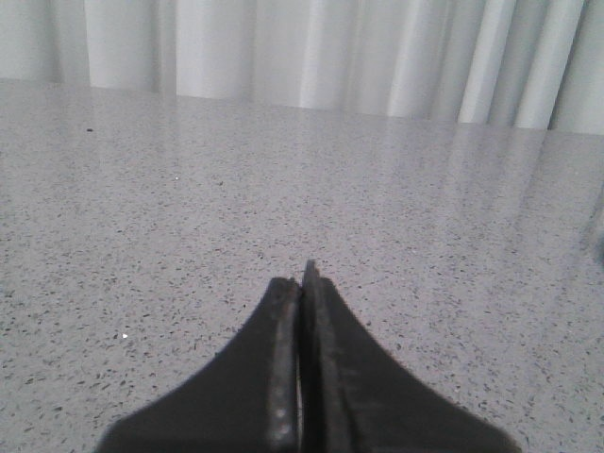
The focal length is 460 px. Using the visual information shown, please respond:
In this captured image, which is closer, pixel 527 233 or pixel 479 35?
pixel 527 233

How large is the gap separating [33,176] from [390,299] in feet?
0.978

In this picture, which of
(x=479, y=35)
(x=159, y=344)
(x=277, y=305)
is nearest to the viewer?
(x=277, y=305)

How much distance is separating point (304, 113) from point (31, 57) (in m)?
0.401

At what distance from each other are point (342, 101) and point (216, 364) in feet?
2.141

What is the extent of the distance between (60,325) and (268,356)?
0.181 meters

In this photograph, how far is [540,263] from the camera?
0.317 m

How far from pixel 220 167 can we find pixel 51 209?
0.149 metres

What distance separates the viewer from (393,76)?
67.5 cm

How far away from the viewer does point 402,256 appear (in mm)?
308

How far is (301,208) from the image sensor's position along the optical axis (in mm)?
364

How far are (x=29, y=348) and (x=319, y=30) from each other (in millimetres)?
550

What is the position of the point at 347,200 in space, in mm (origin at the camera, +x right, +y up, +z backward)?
(38, 4, -386)

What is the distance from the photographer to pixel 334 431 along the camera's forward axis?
0.068 metres

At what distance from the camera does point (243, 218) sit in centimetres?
33.8

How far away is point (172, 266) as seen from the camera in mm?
273

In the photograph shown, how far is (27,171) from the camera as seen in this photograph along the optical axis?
1.251 feet

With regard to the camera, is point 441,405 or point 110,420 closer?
point 441,405

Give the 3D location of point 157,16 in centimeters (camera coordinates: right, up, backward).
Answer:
(-20.9, 27.1, -66.8)

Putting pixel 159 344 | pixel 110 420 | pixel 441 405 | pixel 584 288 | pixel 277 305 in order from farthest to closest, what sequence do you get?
1. pixel 584 288
2. pixel 159 344
3. pixel 110 420
4. pixel 277 305
5. pixel 441 405

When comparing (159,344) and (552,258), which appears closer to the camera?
(159,344)

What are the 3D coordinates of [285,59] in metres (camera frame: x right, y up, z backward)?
(-0.025, 0.211, -0.671)

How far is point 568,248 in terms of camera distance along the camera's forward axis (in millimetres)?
341
